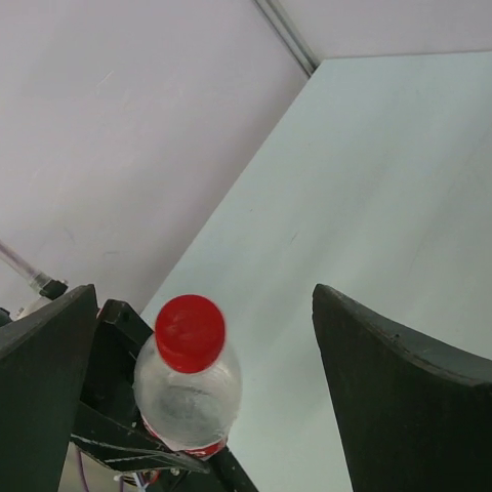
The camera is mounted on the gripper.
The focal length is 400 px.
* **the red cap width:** 3.0 centimeters.
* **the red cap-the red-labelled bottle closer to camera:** The red cap.
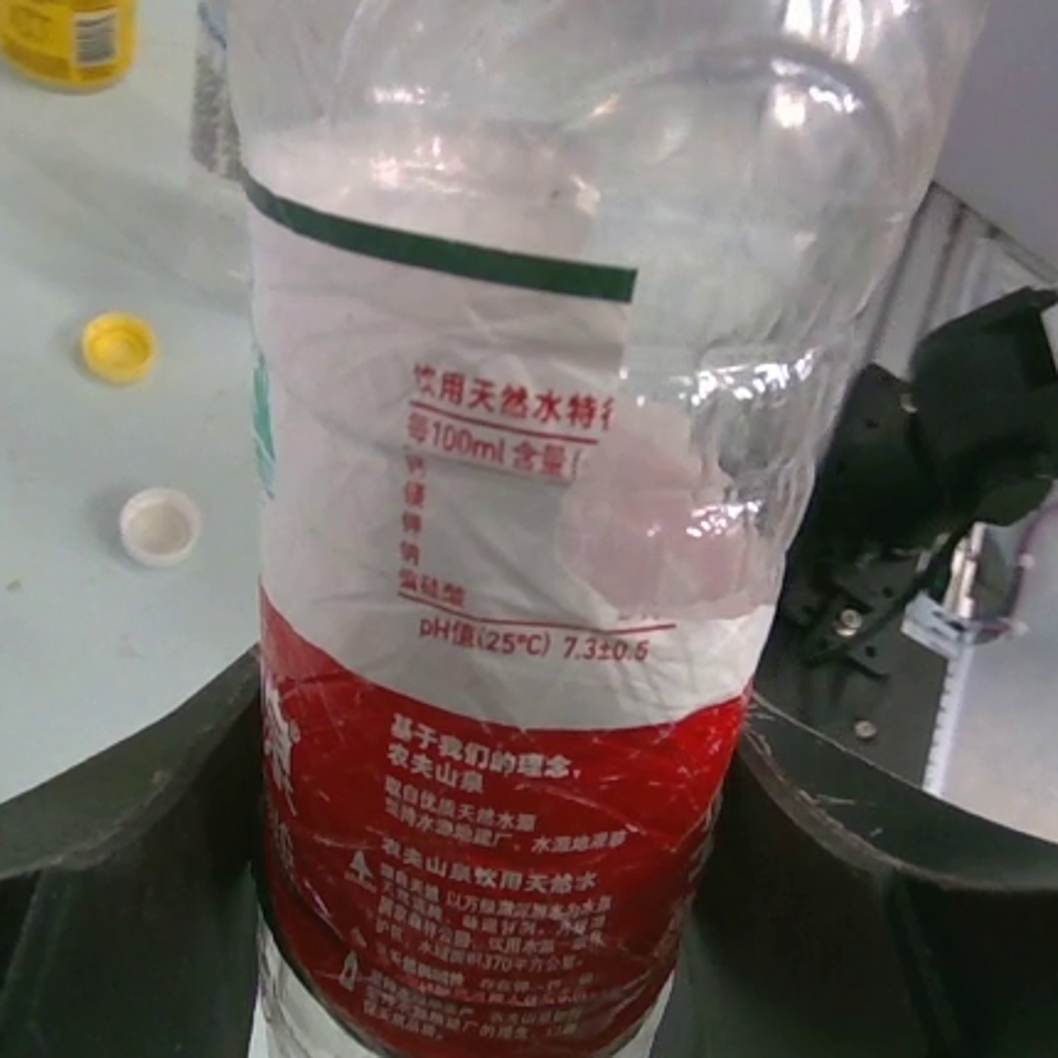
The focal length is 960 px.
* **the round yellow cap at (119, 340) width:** 3.1 centimeters.
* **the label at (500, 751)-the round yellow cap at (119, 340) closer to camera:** The label.
